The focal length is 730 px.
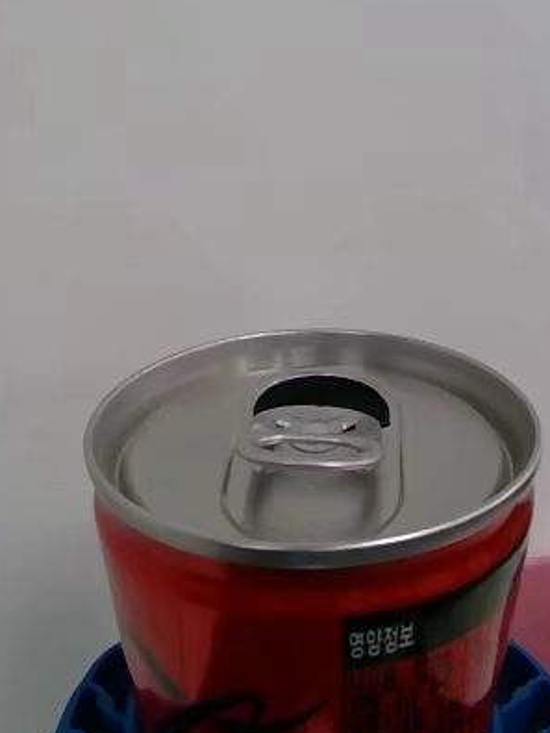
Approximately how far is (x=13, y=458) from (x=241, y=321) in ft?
0.23

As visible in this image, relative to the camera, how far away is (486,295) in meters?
0.26

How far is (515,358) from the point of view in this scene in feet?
0.93

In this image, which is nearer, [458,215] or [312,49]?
[312,49]

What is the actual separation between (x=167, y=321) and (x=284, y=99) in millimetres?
66

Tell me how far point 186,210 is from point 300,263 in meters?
0.04

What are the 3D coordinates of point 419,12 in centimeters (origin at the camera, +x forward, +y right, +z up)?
(20.8, 4.1, 10.0)

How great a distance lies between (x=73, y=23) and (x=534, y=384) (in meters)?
0.22

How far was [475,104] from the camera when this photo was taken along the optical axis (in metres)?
0.23

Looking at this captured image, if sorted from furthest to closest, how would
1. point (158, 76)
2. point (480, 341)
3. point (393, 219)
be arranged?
1. point (480, 341)
2. point (393, 219)
3. point (158, 76)

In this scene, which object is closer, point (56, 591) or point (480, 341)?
point (56, 591)

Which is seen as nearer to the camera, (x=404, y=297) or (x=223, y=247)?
(x=223, y=247)

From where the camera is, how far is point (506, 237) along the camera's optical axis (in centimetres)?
25.8

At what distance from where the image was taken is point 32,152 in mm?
168

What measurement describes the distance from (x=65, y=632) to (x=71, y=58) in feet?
0.51

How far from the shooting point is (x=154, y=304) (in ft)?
0.64

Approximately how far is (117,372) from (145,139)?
0.195 feet

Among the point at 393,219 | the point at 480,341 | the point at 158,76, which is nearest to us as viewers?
the point at 158,76

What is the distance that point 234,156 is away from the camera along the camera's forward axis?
7.62 inches

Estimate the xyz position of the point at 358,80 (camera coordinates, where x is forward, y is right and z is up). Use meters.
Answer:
(0.205, 0.023, 0.079)

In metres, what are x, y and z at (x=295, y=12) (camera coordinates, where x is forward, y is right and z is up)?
(0.189, 0.005, 0.090)

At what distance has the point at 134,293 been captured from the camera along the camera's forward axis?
19.2 cm

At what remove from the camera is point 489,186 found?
245 mm
